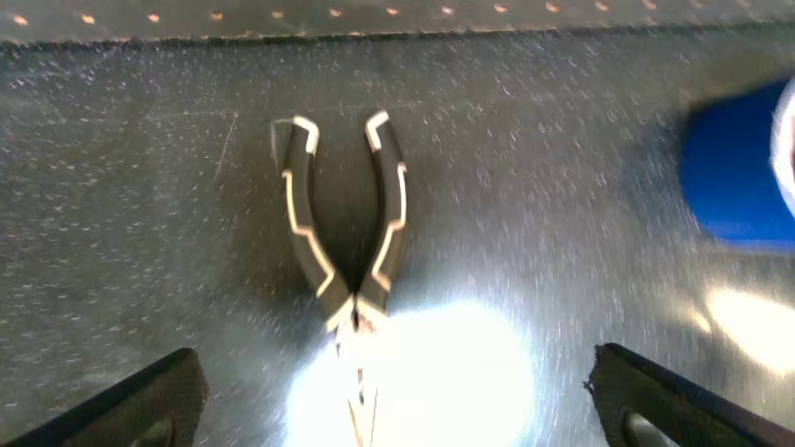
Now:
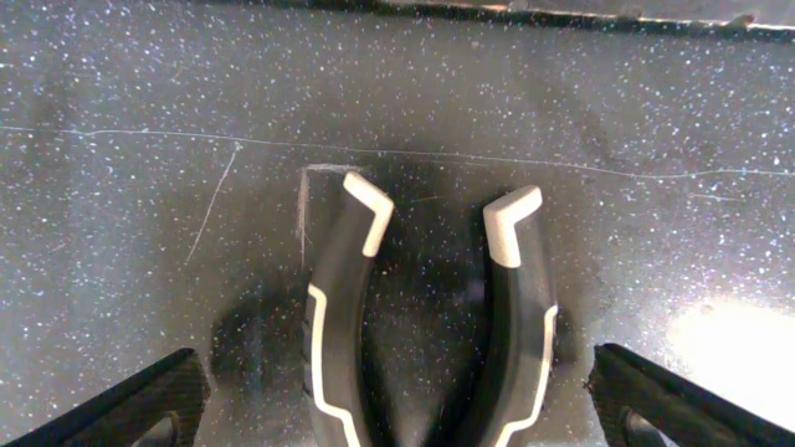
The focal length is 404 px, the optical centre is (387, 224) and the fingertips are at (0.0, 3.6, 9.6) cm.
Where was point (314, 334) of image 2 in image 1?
[288, 193]
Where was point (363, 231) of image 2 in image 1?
[305, 140]
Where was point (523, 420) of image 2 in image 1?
[397, 223]
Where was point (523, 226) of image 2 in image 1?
[379, 128]
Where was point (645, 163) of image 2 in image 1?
[443, 100]
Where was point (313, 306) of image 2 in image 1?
[285, 180]
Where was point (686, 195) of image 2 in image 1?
[467, 113]
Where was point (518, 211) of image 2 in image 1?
[376, 121]
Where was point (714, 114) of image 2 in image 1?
[473, 74]
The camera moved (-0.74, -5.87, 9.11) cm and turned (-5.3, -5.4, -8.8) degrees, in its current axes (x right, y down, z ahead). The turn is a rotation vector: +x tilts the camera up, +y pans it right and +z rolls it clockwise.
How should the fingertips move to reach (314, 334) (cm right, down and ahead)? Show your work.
Match in image 1: (288, 193)
Lens distortion: small
Corrected for the turn = (288, 193) rotated by (5.3, 5.4, 8.8) degrees = (335, 144)
Shift in y = 144 - 334 = -190 px
Pixels from centre = 144 - 224 = -80 px
Depth = (focal length · move down - pixels from centre · move ahead) / shift = (404 · (-5.87) - (-80) · 9.11) / (-190) = (-2371.48 - (-728.8)) / (-190) = -1642.68 / (-190) = 8.6 cm
Right of the camera = (x - centre x) · depth / focal length = (314 - 387) · 8.6 / 404 = -1.6 cm
Down from the camera = (y - centre y) · depth / focal length = (334 - 224) · 8.6 / 404 = 2.3 cm
From the fingertips = (right, down, depth) - fingertips = (-1.6, 2.3, 8.6) - (0.0, 3.6, 9.6) = (-1.6, -1.3, -1.0) cm
Is that point where the fingertips would close? maybe
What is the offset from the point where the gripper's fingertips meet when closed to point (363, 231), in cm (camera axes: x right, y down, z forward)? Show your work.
Match in image 1: (305, 140)
Lens distortion: small
Corrected for the turn = (305, 140) rotated by (5.3, 5.4, 8.8) degrees = (359, 93)
Shift in y = 93 - 231 = -138 px
Pixels from centre = 93 - 224 = -131 px
Depth = (focal length · move down - pixels from centre · move ahead) / shift = (404 · (-5.87) - (-131) · 9.11) / (-138) = (-2371.48 - (-1193.41)) / (-138) = -1178.07 / (-138) = 8.5 cm
Right of the camera = (x - centre x) · depth / focal length = (363 - 387) · 8.5 / 404 = -0.5 cm
Down from the camera = (y - centre y) · depth / focal length = (231 - 224) · 8.5 / 404 = 0.1 cm
From the fingertips = (right, down, depth) - fingertips = (-0.5, 0.1, 8.5) - (0.0, 3.6, 9.6) = (-0.5, -3.5, -1.1) cm
Is that point where the fingertips would close? no
